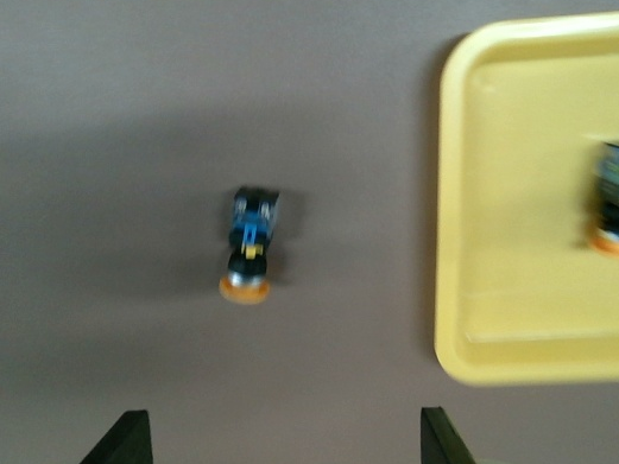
the tray at (534,307) separation from fingertips - 28.2 cm
